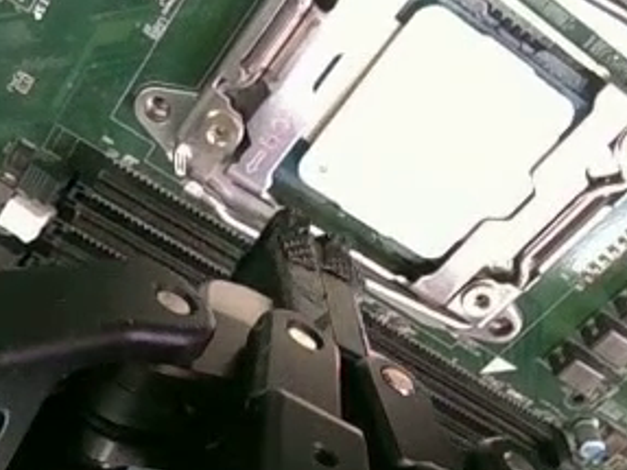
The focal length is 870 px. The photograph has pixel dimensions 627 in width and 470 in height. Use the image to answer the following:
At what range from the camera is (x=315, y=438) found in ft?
0.31

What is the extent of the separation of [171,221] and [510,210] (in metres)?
0.07

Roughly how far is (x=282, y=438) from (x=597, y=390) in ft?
0.49

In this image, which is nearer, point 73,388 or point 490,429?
point 73,388

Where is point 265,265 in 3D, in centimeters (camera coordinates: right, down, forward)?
(-0.8, 0.5, 14.8)

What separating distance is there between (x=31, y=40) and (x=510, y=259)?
11.0 cm

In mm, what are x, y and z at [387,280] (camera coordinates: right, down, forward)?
(16, 11, 197)

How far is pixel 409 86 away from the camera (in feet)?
0.55

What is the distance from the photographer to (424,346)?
210mm

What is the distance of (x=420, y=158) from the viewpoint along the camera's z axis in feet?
0.58

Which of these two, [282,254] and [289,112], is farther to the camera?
[289,112]

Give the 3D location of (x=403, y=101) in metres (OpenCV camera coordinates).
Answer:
(0.017, -0.025, 0.170)

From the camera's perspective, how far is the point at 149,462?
0.11 meters

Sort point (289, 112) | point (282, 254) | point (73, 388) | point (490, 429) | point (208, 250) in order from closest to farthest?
point (73, 388), point (282, 254), point (289, 112), point (208, 250), point (490, 429)

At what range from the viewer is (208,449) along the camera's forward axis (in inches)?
4.17

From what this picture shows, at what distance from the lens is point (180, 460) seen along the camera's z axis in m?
0.11

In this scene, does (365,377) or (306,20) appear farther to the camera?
(306,20)

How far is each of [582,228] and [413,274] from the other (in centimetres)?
3.6

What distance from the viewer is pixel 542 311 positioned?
20.6 cm

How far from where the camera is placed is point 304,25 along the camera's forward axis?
0.538 ft

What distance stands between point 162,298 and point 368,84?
0.245 ft

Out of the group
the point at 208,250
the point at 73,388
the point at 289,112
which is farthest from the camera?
the point at 208,250

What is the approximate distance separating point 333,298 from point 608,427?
11.6 centimetres
